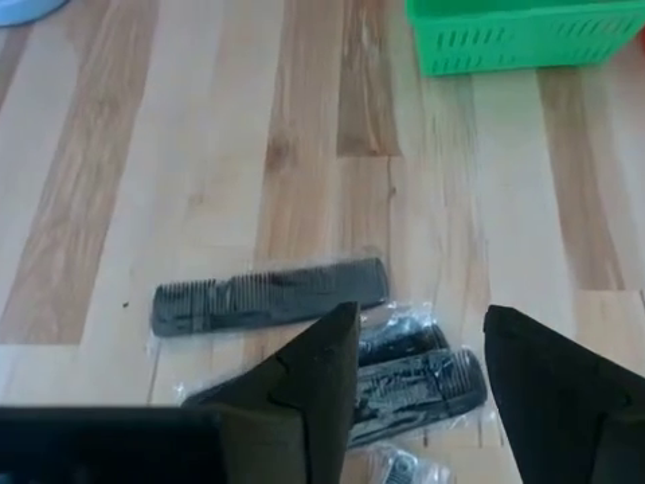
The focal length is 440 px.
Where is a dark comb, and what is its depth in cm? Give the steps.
Position in the image: (262, 300)
Opposite edges: (152, 313), (387, 283)
Size in pixels = √((387 - 152)² + (313 - 283)²) = 237 px
Physical size ≈ 12.6 cm
Depth = focal length · physical size / size in pixels = 440 · 12.6 / 237 = 23.4 cm
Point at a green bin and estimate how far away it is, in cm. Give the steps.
Position in the image: (477, 34)
Opposite edges: (415, 37), (630, 37)
Size in pixels = 630 - 415 = 215 px
Physical size ≈ 12.9 cm
Depth = focal length · physical size / size in pixels = 440 · 12.9 / 215 = 26.4 cm
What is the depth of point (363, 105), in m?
0.283
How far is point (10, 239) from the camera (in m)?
0.249
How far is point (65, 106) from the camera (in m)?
0.283
